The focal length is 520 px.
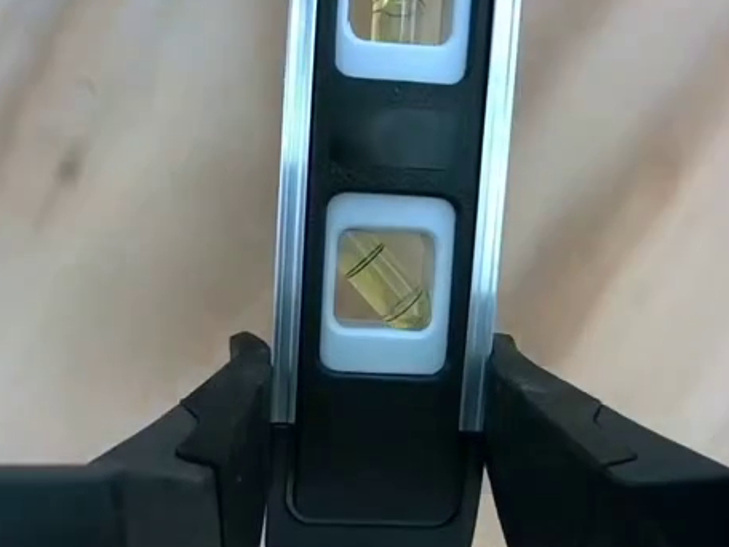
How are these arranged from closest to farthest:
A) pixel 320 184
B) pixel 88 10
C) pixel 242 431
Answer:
pixel 242 431 → pixel 320 184 → pixel 88 10

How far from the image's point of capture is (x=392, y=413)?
95mm

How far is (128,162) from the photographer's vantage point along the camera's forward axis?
4.87 inches

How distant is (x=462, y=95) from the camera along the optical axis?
0.306 feet

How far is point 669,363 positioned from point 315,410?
126mm

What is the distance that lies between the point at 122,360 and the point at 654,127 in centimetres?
16.2

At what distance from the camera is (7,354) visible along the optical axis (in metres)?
0.123

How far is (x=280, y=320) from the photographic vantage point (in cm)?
9.2

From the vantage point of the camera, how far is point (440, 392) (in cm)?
9.5

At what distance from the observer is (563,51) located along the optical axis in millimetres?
145

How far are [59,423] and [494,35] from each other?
5.27 inches

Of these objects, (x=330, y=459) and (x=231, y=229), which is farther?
(x=231, y=229)

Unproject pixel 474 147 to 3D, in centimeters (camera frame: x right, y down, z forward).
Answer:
(2.0, -2.3, 9.4)

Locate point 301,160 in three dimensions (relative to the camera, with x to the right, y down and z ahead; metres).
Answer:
(-0.011, -0.020, 0.091)

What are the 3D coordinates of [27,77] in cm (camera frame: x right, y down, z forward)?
(-7.9, -4.6, 11.7)

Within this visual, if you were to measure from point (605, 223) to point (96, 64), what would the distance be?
14.3cm

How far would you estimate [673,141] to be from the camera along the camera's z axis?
0.156 m

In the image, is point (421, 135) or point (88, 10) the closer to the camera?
point (421, 135)

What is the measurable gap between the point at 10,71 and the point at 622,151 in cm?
16.2

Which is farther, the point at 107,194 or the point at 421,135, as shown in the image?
the point at 107,194

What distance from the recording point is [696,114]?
156mm

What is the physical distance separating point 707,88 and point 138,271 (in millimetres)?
169

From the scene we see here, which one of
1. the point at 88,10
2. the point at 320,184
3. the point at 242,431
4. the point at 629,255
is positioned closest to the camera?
the point at 242,431
